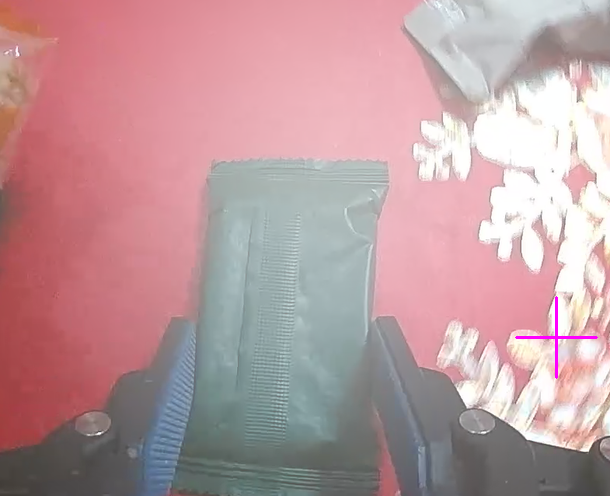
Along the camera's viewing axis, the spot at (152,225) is 14.6 centimetres out.
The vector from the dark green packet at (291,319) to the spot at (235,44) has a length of 10.9 centimetres.
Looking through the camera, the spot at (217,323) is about 12.4 centimetres away.
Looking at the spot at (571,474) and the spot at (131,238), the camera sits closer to the spot at (571,474).
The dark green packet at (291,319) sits 12.3 centimetres from the camera.
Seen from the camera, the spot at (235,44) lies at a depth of 17.0 centimetres.
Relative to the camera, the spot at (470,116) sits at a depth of 15.6 centimetres.
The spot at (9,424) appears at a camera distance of 12.5 centimetres.
